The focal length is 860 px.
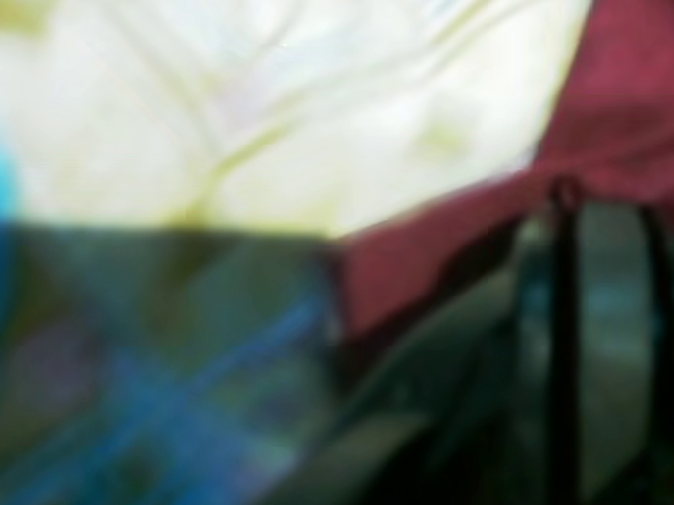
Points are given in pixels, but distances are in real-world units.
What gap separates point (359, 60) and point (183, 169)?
0.027 m

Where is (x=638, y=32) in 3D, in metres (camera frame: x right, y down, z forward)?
(0.043, -0.032, 0.120)

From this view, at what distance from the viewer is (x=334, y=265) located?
121 millimetres

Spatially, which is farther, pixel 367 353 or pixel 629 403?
pixel 367 353

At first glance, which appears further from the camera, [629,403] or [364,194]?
[364,194]

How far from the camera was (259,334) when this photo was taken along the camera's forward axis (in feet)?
0.395

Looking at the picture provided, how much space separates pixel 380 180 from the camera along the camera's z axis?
0.122m

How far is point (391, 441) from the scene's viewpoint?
0.258 ft

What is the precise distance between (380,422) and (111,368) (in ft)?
0.164

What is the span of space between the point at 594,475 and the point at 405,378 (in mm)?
23

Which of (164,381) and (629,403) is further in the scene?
(164,381)

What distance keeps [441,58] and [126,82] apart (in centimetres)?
4.0

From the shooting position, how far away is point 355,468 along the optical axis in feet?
0.249

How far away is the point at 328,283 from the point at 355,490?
0.050m

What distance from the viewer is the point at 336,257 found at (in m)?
0.121

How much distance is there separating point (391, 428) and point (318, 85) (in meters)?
0.057

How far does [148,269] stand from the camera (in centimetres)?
12.2

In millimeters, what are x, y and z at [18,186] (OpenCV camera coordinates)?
(-37, -8, 123)

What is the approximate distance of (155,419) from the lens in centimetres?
12.0

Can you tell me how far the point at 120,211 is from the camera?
12.2cm

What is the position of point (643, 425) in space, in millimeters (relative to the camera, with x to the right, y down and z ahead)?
(32, 18, 86)
